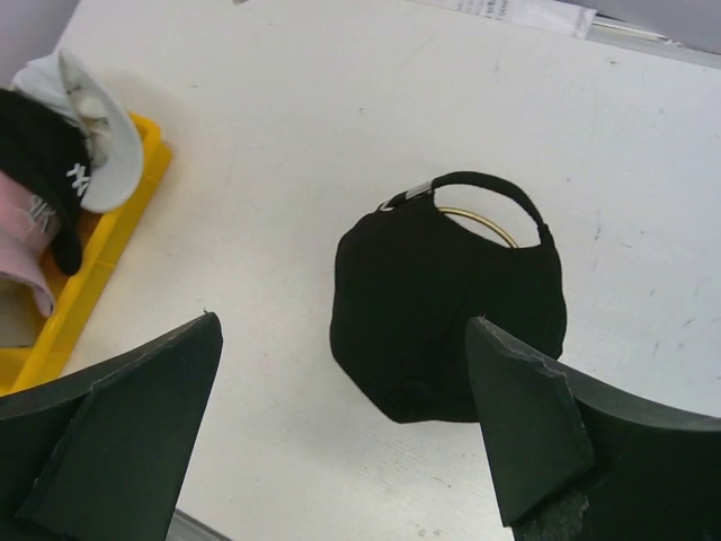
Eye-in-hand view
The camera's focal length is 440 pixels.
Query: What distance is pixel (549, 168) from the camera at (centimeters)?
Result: 51.0
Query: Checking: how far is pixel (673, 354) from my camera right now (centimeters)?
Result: 45.0
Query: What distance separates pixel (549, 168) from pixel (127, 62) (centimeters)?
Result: 61.3
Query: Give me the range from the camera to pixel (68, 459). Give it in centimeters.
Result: 7.3
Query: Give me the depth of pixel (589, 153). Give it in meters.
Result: 0.505
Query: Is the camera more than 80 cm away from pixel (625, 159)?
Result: No.
